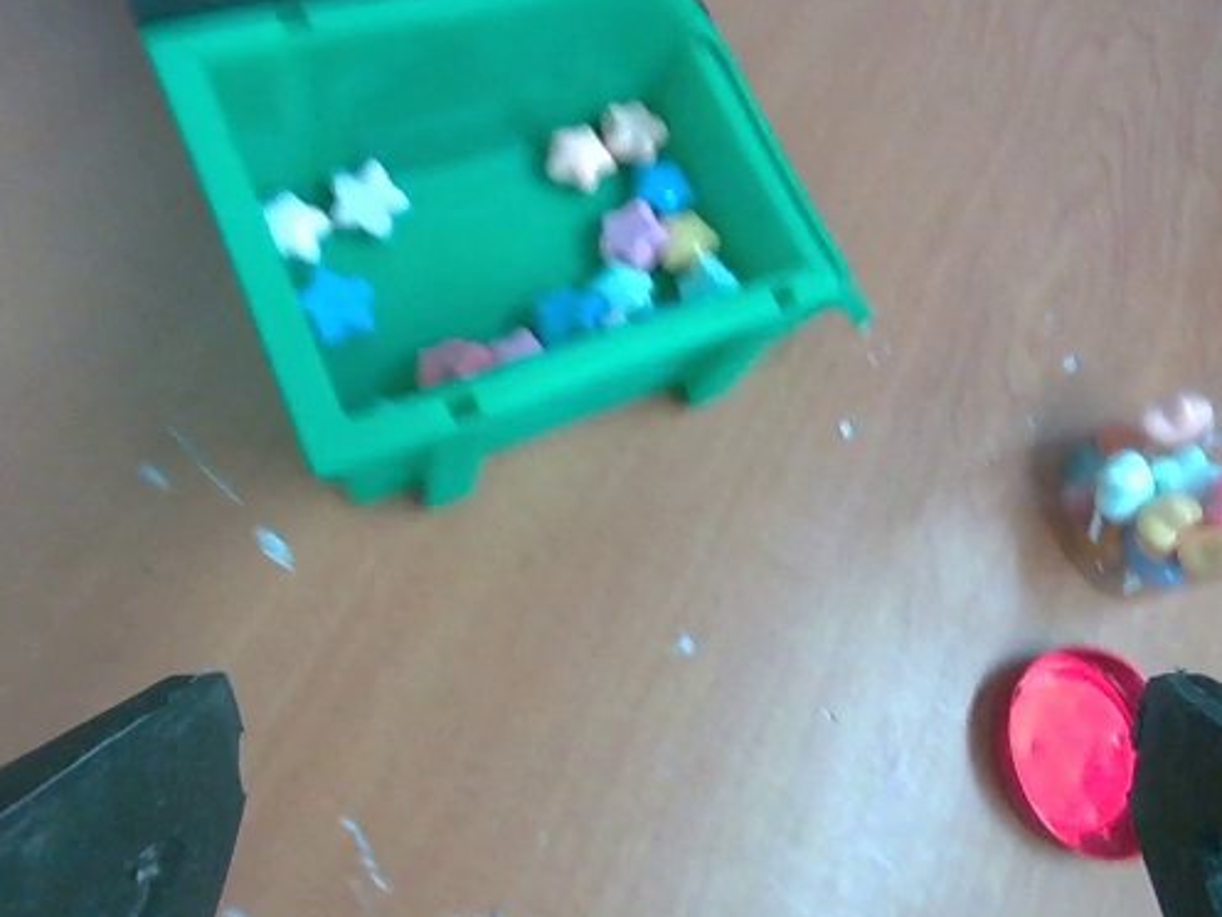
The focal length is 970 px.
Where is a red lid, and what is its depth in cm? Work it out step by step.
Position in the image: (1070, 750)
Edge pixels: (1066, 847), (1075, 650)
Apparent size = √((1075 - 1066)² + (847 - 650)²) = 197 px
Actual size ≈ 6.2 cm
Distance from the camera = focal length × actual size / apparent size = 970 × 6.2 / 197 = 30.5 cm
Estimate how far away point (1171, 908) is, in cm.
8.7
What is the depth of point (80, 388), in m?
0.270
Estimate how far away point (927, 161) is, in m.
0.389
